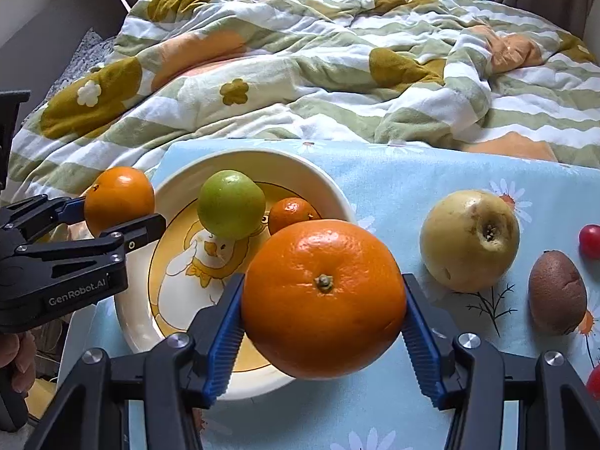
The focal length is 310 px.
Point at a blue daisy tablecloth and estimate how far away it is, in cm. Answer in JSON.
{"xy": [420, 437], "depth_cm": 15.4}
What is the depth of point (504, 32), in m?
0.718
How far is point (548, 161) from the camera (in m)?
0.415
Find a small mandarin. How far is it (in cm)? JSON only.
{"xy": [291, 212], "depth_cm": 21.3}
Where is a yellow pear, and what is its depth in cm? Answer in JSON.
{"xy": [470, 240], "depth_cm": 16.8}
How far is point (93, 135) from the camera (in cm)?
61.7
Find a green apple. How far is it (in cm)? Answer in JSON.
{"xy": [231, 202], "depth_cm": 21.1}
